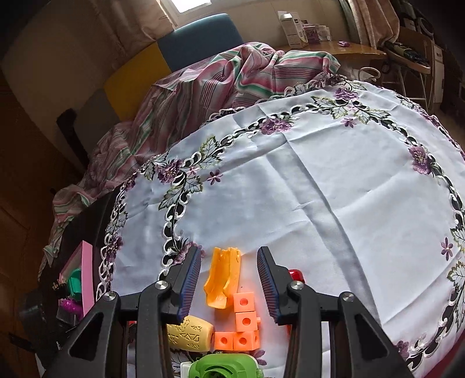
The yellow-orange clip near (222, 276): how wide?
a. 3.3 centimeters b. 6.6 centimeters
a. 3.3 centimeters
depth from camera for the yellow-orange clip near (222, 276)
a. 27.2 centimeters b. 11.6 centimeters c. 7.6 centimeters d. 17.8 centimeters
d. 17.8 centimeters
